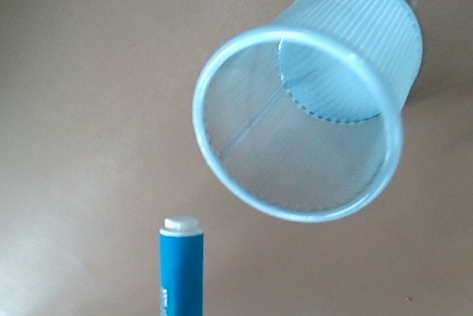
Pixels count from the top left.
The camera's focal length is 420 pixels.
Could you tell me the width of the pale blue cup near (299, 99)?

7.8 cm

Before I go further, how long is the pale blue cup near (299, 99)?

12.0 cm

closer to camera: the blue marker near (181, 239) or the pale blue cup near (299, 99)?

The blue marker

